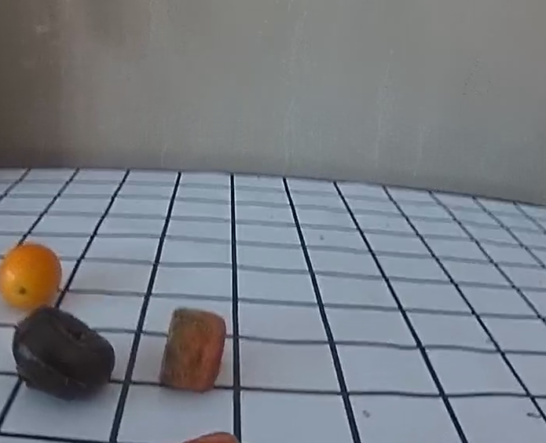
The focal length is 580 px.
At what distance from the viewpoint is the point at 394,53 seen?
550 mm

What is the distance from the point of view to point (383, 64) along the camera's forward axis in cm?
55.4

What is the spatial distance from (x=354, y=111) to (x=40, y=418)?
43.9 centimetres

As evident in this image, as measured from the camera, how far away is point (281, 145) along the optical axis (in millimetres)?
575

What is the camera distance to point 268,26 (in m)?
0.535

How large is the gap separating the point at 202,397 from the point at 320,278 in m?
0.140

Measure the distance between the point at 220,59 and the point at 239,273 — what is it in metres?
0.269

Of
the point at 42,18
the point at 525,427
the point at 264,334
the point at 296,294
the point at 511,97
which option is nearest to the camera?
the point at 525,427

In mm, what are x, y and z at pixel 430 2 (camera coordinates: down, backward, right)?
(-218, -535, 156)

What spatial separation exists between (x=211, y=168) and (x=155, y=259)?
0.232m

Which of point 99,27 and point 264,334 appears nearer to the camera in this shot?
point 264,334

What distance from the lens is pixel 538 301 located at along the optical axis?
0.362 meters

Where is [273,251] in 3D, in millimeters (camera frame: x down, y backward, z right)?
(20, -386, 0)

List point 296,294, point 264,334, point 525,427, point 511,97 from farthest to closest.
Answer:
point 511,97 → point 296,294 → point 264,334 → point 525,427

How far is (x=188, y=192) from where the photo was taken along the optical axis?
0.487m

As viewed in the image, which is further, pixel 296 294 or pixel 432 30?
pixel 432 30

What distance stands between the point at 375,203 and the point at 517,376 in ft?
0.839

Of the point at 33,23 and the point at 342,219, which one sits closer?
the point at 342,219

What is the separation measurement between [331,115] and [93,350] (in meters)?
0.401

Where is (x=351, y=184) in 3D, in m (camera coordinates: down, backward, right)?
(-0.035, -0.550, 0.074)

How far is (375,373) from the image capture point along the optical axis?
0.265 metres

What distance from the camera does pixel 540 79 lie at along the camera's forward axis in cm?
56.5

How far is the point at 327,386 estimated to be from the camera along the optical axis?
25.2 centimetres
